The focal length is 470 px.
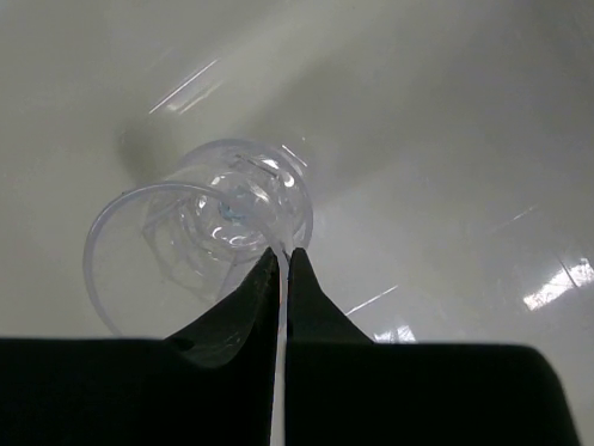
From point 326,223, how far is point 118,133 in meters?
0.129

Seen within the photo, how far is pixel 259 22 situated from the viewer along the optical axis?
0.775 ft

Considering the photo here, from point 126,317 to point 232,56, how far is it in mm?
170

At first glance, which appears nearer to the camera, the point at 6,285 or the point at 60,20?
the point at 60,20

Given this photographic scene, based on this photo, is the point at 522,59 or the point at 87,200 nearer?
the point at 522,59

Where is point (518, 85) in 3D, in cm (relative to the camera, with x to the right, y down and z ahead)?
(11.0, -6.8, 22.7)

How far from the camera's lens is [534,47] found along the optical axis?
22.1 cm

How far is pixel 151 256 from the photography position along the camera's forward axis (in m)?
0.278

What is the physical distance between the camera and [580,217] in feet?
0.791

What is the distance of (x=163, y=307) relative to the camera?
0.288 m

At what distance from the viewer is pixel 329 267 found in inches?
10.61

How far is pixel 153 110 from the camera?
25.8cm

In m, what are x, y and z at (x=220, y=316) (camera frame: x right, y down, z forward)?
(-0.015, 0.018, 0.093)

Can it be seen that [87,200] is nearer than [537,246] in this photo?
No

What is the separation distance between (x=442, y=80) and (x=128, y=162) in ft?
0.587

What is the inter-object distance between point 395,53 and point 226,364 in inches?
8.21

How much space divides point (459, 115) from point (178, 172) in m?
0.155

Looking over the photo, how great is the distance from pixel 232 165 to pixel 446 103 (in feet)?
0.387

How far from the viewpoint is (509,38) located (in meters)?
0.222

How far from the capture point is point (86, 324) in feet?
1.004

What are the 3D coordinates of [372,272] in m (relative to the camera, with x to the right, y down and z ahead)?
(0.043, 0.027, 0.267)

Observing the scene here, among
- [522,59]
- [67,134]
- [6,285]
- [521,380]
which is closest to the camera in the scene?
[521,380]

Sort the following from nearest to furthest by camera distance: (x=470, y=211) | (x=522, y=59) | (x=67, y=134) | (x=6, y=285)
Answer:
(x=522, y=59)
(x=470, y=211)
(x=67, y=134)
(x=6, y=285)
